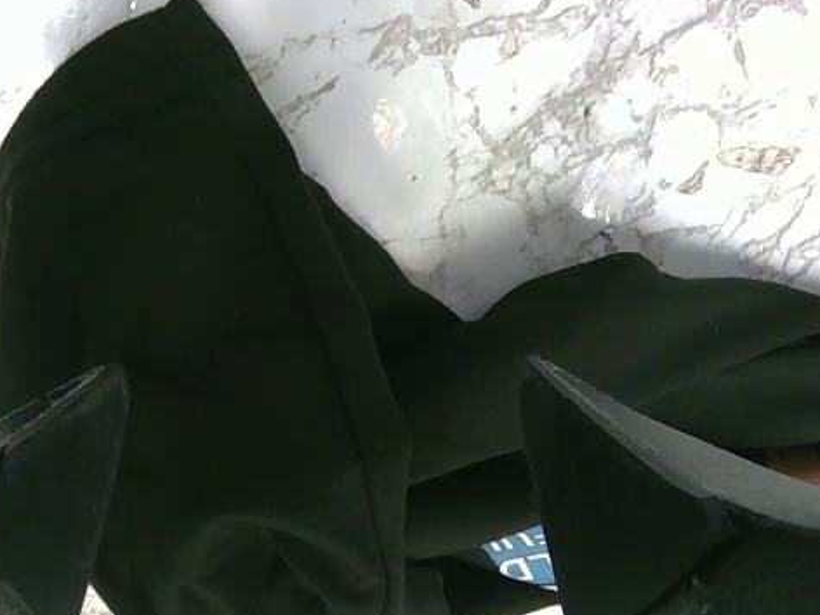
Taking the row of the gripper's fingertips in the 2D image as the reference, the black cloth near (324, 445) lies below it.
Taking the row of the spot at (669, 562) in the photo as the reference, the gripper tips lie above it.
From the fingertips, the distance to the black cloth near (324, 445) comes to 1.5 cm.
